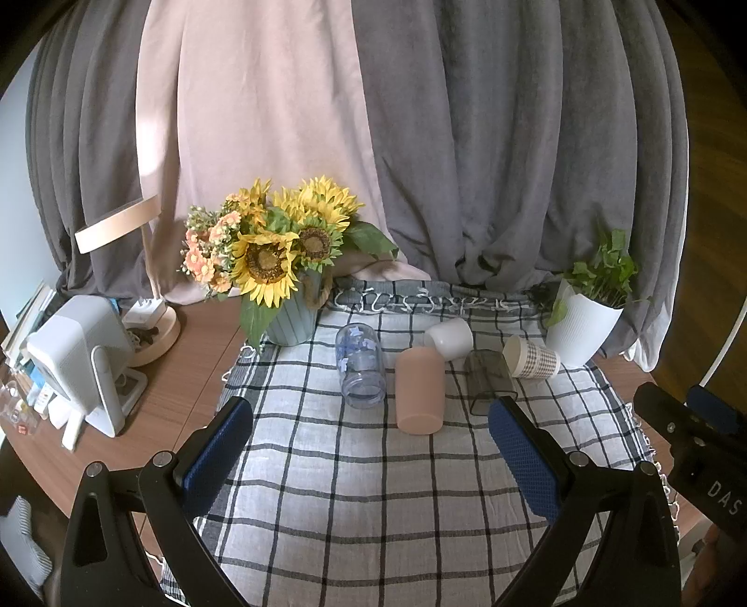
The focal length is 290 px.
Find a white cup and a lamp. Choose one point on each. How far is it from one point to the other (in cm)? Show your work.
White cup: pixel (449, 338), depth ≈ 44.5 cm
Lamp: pixel (149, 313), depth ≈ 46.8 cm
Gap across the image ≈ 58.7 cm
Depth gap = 46.8 - 44.5 = 2.3 cm
Total distance = √(gap across the image² + depth gap²) = √(58.7² + 2.3²) = 58.7 cm
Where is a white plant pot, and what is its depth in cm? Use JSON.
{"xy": [587, 323], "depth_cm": 39.4}
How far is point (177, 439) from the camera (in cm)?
32.4
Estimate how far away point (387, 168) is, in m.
0.514
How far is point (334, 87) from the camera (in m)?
0.362
